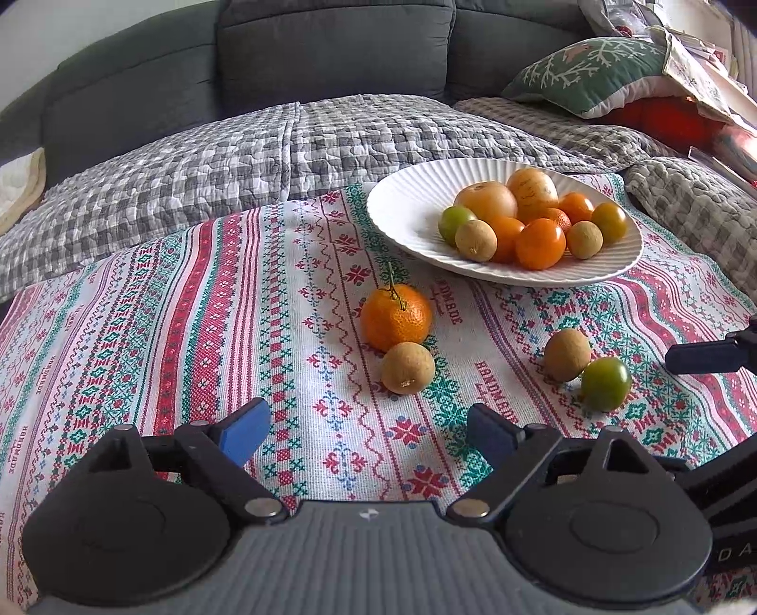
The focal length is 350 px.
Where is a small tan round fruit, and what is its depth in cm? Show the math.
Position in the image: (408, 370)
Endpoints: (381, 368), (435, 368)
Span in the image = 435 - 381 = 54 px
Actual span ~ 2.5 cm
Depth = focal length * actual span / span in the image = 350 * 2.5 / 54 = 16.2 cm
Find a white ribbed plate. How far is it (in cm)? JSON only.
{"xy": [408, 201], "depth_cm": 27.3}
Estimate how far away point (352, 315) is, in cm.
21.4
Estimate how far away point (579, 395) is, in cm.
15.7
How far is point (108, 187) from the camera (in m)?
0.335
